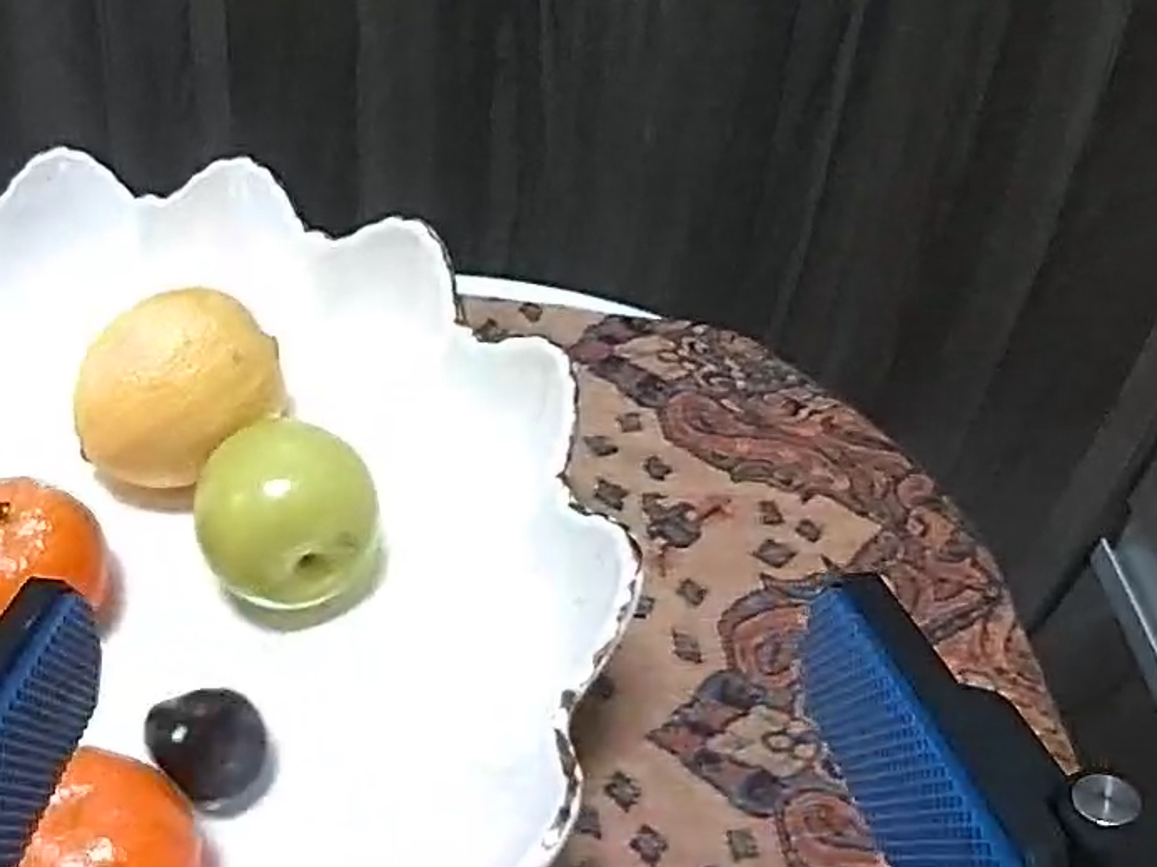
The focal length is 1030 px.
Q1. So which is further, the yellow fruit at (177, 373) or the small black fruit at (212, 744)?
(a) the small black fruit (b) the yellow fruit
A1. b

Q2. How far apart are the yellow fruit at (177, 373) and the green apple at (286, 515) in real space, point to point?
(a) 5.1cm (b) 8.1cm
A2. a

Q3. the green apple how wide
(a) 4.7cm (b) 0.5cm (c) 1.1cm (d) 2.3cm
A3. a

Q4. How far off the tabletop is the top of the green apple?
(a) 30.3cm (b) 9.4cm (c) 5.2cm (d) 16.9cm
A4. c

